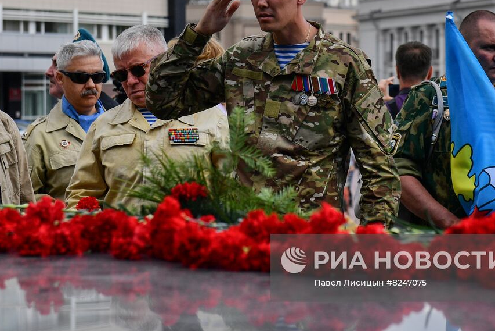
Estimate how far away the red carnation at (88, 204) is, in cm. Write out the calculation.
Edge pixels: (75, 207), (101, 207)
Physical span ≈ 8.7 cm
Apparent span = 101 - 75 = 26 px
Focal length ≈ 1030 px
Distance = focal length × physical span / apparent span = 1030 × 8.7 / 26 = 344.7 cm
